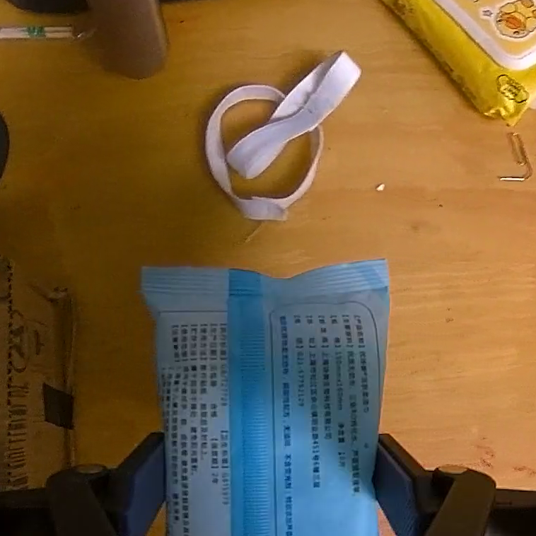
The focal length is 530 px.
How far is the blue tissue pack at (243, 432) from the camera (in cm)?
13.2
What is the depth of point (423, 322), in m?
0.263
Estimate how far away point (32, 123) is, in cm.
28.6
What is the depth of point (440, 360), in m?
0.259
